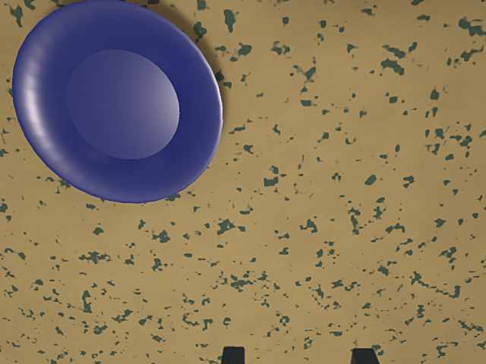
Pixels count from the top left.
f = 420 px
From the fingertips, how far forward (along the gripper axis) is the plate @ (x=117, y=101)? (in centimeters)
20.4cm from the fingertips.
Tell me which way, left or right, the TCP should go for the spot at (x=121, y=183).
Looks like left.
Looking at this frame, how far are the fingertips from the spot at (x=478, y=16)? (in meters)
The spot at (x=478, y=16) is 0.250m away.
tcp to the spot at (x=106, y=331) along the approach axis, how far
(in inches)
Around 8.2in forward.
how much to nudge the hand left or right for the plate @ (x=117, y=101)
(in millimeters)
Approximately 109mm left.
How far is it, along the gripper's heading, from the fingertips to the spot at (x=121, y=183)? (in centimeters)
That'd be 19.6cm.
